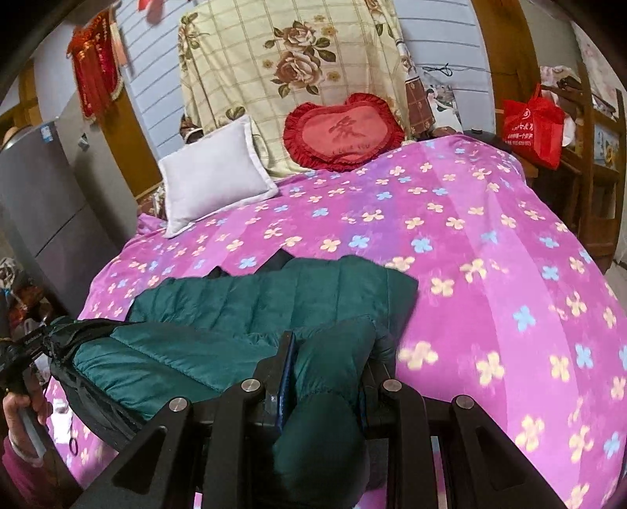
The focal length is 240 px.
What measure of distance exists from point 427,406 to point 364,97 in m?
1.045

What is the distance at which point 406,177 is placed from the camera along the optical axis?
583 mm

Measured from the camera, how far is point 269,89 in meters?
0.727

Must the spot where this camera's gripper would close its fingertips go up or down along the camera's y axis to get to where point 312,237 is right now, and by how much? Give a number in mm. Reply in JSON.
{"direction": "up", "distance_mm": 118}

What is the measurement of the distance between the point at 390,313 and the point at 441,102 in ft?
3.419

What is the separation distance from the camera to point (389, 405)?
72 millimetres

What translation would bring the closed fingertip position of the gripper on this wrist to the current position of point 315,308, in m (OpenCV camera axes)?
(-0.001, -0.004, 0.122)

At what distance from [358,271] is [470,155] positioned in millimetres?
623

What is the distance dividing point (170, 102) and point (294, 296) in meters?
1.295

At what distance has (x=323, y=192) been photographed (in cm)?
62.3

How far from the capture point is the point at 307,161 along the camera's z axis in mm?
855

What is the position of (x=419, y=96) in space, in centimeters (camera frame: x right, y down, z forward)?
(37.4, -65.6, 63.0)

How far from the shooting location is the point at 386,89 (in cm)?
66.4

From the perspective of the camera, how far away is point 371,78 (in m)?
0.683

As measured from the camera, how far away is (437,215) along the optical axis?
422 mm

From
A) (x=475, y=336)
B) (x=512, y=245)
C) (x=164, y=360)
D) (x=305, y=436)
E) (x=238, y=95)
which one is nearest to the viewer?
(x=305, y=436)

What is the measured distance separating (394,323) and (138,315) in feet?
1.198

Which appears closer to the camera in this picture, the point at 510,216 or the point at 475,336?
the point at 475,336

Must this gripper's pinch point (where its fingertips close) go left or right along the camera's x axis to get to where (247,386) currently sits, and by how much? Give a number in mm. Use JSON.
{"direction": "left", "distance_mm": 25}

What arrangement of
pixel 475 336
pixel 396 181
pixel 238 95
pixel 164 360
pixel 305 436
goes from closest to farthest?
pixel 305 436
pixel 164 360
pixel 475 336
pixel 396 181
pixel 238 95

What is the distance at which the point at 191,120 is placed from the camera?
74.4cm

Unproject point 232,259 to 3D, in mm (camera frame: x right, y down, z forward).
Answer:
(-181, -40, 499)

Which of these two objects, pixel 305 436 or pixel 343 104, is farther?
pixel 343 104

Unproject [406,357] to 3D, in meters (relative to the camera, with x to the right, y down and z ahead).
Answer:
(0.103, 0.090, 0.249)

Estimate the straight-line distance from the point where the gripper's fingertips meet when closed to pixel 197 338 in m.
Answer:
0.112

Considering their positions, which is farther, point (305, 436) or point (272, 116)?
point (272, 116)

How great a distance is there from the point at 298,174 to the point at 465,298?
28.74 inches
